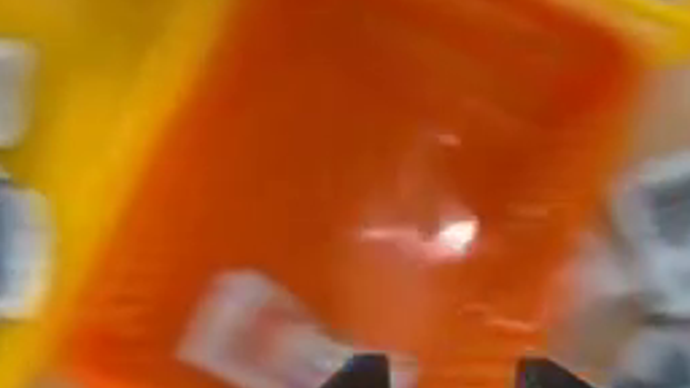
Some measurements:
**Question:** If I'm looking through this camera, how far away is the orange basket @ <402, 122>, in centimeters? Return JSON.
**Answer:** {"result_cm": 29.3}

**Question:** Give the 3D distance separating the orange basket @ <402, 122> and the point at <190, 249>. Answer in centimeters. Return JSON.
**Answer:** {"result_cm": 8.2}

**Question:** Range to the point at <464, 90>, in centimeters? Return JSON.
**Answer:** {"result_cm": 29.8}

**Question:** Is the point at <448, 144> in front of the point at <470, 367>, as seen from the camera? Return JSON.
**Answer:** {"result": false}

